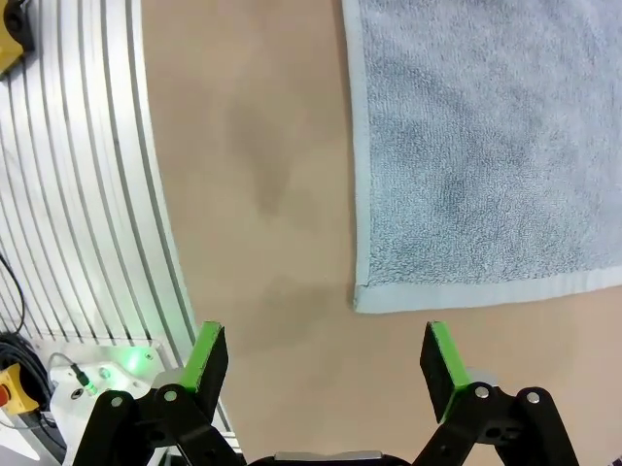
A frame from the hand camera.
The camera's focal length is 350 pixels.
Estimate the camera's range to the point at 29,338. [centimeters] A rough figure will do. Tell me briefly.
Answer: 40 cm.
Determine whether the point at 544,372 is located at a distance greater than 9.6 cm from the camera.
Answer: Yes.
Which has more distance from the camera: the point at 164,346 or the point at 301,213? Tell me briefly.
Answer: It would be the point at 164,346.
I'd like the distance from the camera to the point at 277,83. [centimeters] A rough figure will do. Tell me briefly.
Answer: 16 cm, roughly.
